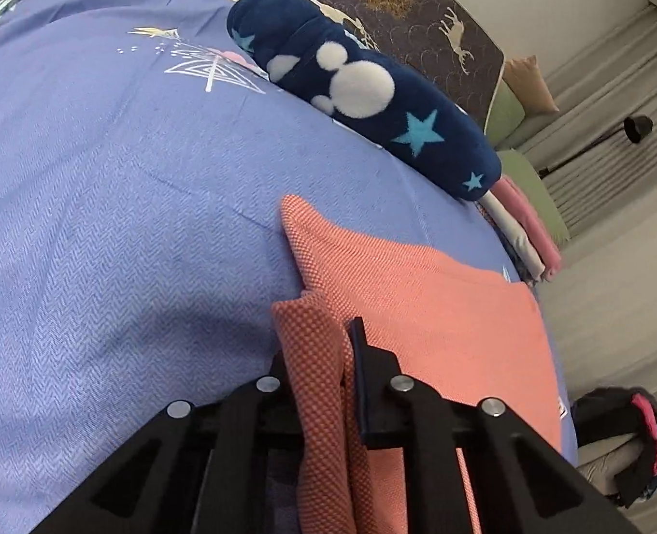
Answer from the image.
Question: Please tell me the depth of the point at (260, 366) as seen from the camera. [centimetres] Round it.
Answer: 11 cm.

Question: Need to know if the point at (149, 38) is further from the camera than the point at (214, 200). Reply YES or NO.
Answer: YES.

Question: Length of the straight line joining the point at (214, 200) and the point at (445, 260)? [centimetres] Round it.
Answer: 16 cm.

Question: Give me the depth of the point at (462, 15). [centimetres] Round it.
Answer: 78 cm.

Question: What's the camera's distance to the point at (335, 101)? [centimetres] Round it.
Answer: 26 cm.

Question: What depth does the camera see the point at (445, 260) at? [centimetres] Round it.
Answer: 21 cm.

